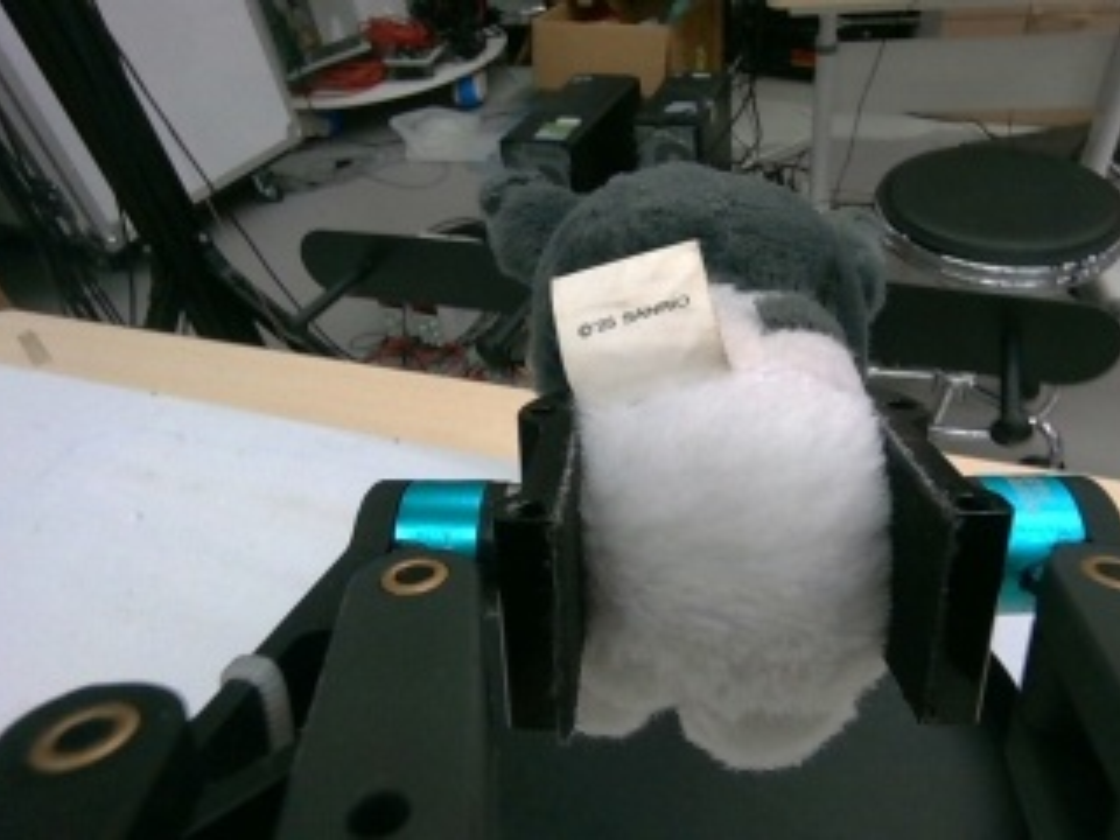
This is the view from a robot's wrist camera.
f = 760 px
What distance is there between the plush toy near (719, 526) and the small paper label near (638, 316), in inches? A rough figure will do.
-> 1 in.
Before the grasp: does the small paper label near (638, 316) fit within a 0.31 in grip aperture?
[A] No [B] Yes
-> [A]
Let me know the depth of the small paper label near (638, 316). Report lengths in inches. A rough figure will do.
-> 4 in.
